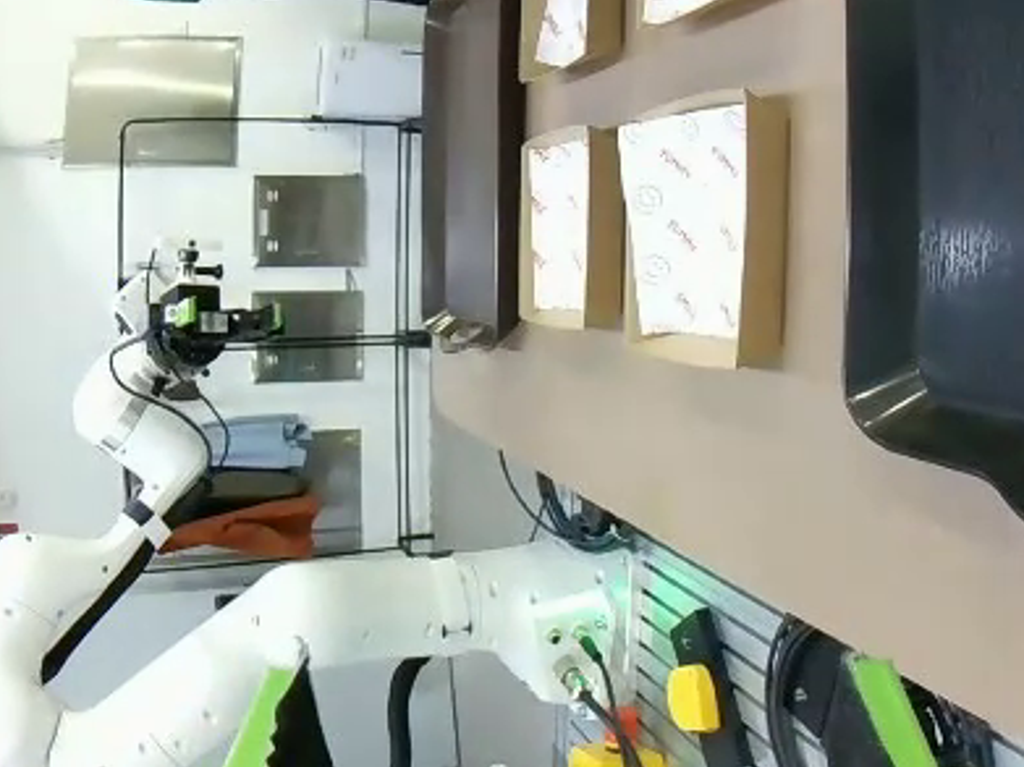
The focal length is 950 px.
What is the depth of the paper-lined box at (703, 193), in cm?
52.7
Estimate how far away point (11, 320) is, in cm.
348.5
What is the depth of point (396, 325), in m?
4.112
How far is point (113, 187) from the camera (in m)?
3.561
